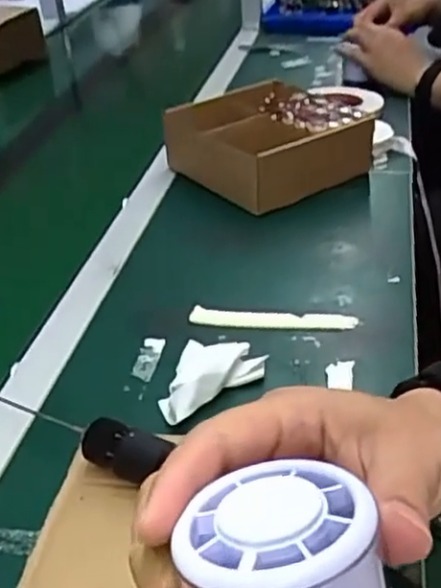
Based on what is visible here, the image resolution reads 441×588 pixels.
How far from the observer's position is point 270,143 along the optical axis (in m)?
0.80

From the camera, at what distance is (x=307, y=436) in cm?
24.3

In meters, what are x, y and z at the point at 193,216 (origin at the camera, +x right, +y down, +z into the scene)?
(-0.031, -0.089, 0.825)

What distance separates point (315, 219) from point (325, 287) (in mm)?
165

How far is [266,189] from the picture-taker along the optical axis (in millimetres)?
803

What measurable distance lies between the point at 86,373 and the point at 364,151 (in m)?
0.47

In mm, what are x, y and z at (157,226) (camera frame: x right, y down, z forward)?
(-71, -76, 815)

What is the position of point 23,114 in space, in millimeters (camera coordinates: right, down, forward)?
(-345, -312, 1276)

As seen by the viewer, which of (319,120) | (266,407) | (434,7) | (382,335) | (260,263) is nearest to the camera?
(266,407)

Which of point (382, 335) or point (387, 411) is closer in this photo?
point (387, 411)

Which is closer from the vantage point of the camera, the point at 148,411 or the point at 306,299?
the point at 148,411

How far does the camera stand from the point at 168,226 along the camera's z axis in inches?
31.70

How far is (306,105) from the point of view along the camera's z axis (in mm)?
893

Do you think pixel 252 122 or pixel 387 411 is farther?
pixel 252 122

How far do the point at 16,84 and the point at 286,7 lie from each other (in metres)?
0.59

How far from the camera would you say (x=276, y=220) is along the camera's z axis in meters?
0.82

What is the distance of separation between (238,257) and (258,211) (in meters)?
0.10

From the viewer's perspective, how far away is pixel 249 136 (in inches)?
32.57

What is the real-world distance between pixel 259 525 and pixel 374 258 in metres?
0.56

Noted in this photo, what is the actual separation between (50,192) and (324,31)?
75.4 centimetres

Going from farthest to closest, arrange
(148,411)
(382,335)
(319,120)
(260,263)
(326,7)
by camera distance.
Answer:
(326,7), (319,120), (260,263), (382,335), (148,411)

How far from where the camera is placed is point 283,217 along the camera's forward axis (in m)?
0.82

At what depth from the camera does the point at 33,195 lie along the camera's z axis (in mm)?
969
